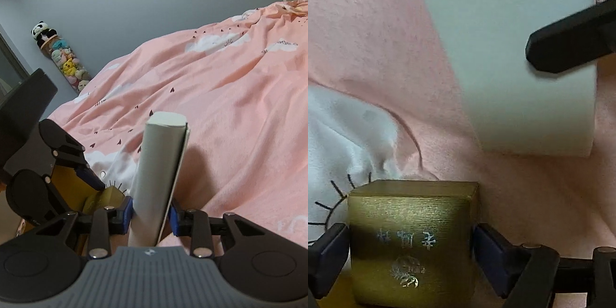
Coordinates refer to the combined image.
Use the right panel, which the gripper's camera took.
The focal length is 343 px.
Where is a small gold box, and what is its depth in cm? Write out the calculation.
Location: (413, 247)
Opposite edges: (350, 245), (470, 245)
Size in the image = 470 − 350 = 120 px
True size ≈ 4.8 cm
Depth = focal length × true size ÷ size in the image = 343 × 4.8 ÷ 120 = 13.7 cm
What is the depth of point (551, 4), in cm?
8.5
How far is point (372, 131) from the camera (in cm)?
15.8
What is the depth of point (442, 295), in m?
0.129
